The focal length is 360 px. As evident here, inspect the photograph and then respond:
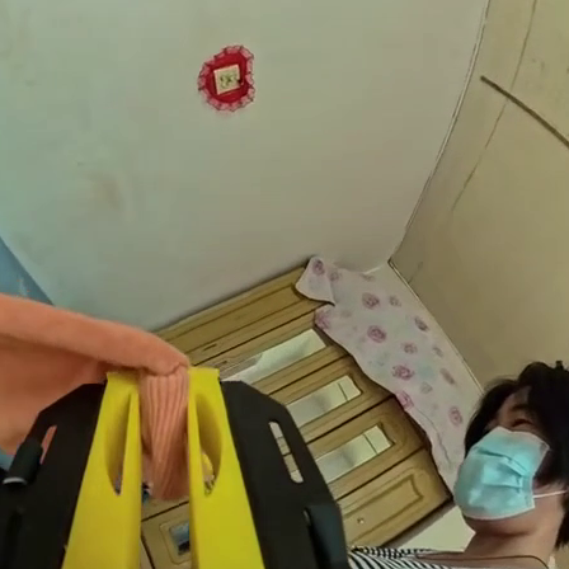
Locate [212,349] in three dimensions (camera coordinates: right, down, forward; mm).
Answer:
(-497, 454, 2455)

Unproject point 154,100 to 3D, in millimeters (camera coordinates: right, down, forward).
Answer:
(-479, -804, 1385)

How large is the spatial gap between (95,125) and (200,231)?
0.90 metres

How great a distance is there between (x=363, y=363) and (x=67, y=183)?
6.690 feet

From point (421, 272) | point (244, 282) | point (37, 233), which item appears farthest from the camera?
point (421, 272)

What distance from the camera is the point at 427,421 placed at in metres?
2.13

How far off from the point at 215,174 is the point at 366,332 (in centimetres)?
146.3

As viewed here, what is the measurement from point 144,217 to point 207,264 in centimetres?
63.9

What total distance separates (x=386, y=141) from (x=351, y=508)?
230.7 centimetres

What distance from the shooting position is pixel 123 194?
161.0 centimetres

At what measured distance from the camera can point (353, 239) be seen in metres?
3.06

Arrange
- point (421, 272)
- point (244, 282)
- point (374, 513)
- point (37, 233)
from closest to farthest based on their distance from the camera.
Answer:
point (37, 233), point (374, 513), point (244, 282), point (421, 272)

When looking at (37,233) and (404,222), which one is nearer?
(37,233)

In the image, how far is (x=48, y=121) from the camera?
114.7 cm

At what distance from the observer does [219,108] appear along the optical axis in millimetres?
1592

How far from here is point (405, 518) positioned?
190.7 centimetres

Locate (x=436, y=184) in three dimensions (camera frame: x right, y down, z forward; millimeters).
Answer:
(1283, -857, 2957)

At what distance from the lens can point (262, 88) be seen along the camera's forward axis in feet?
5.38

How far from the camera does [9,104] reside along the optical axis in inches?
39.18

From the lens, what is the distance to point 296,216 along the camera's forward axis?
8.079ft

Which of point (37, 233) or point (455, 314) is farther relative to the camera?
point (455, 314)

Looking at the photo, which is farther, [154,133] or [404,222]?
[404,222]

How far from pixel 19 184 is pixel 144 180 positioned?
0.58 metres
